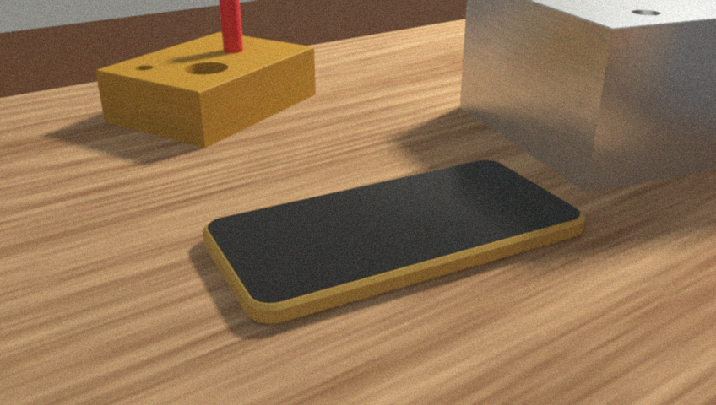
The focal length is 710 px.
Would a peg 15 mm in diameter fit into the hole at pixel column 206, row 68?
yes
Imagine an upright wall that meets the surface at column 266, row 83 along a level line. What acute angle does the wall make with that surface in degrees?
0
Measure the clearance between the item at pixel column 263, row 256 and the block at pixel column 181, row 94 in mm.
90
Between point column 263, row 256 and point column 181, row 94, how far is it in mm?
140
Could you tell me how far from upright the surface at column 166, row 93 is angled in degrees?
0
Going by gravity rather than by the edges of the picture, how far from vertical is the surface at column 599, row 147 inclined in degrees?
0
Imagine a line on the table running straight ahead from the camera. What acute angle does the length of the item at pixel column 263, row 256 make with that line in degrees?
63
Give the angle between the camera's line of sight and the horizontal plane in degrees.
27
